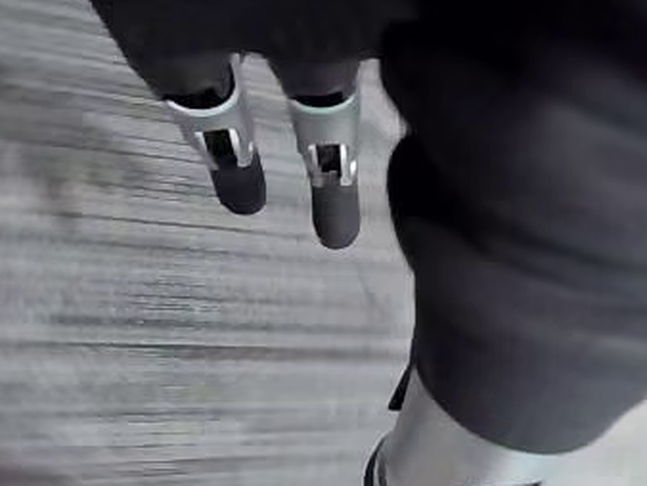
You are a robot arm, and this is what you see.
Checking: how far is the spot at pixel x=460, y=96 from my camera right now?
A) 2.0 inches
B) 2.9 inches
B
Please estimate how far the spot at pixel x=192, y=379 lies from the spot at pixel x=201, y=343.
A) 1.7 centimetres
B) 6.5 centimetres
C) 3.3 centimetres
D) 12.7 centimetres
C
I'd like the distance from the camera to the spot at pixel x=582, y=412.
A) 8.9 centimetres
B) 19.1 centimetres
A
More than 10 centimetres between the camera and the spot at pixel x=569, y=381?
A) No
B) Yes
A
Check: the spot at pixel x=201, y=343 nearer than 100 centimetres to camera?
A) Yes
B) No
A
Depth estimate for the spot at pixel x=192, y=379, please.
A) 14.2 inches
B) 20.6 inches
B
